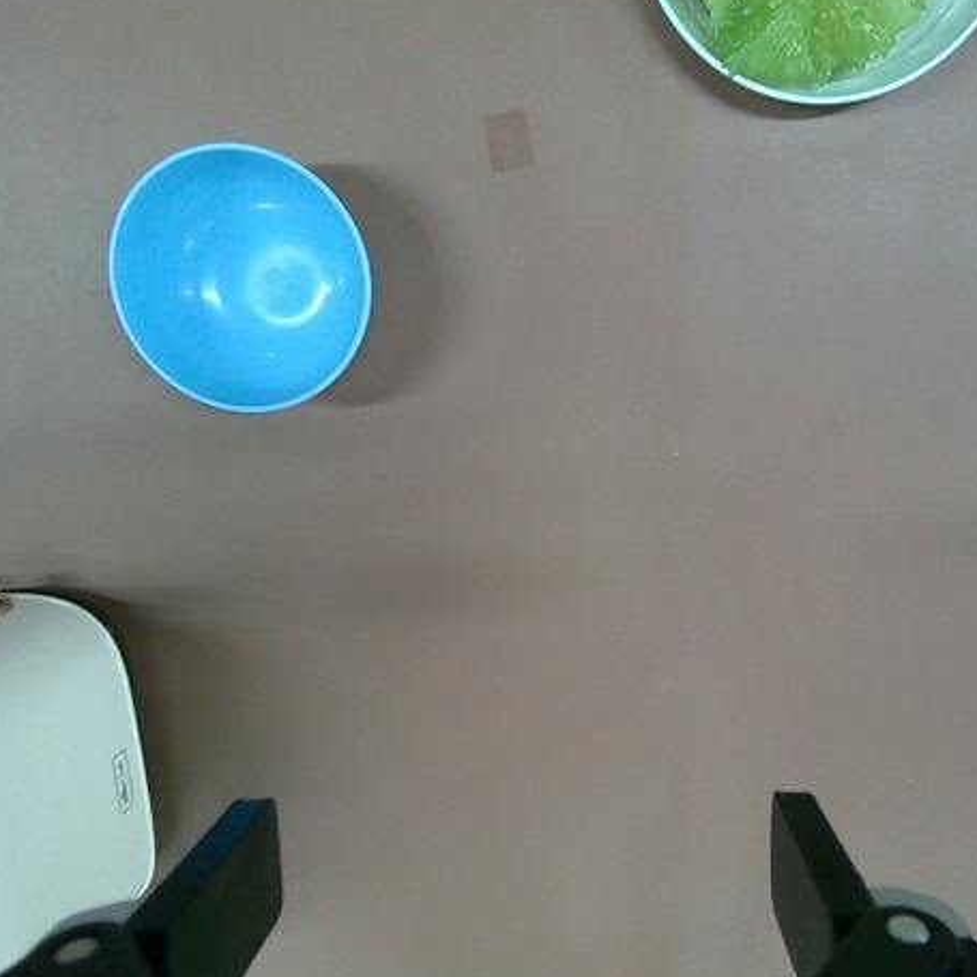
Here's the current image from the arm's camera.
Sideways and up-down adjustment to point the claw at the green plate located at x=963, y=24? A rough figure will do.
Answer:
20 cm right and 28 cm up.
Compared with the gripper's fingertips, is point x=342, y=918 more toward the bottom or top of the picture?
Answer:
Bottom.
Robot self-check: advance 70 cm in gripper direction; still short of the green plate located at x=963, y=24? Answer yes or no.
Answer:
no
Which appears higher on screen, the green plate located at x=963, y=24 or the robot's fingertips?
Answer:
The green plate located at x=963, y=24.
